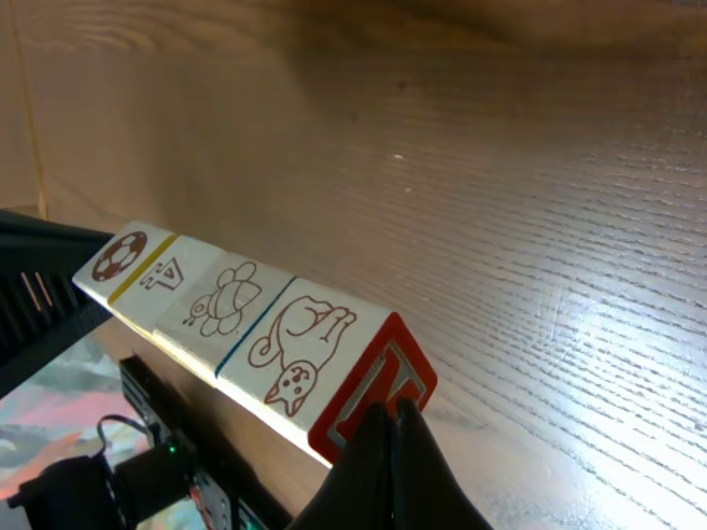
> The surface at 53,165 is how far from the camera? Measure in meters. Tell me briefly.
That's 0.752 m.
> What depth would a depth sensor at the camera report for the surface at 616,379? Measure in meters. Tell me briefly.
Estimated at 0.184 m.
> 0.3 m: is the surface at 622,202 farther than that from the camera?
no
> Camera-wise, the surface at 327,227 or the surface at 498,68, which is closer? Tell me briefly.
Pretty sure it's the surface at 498,68.
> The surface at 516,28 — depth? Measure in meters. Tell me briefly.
The surface at 516,28 sits about 0.183 m away.
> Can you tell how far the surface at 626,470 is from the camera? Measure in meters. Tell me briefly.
It's roughly 0.188 m from the lens.
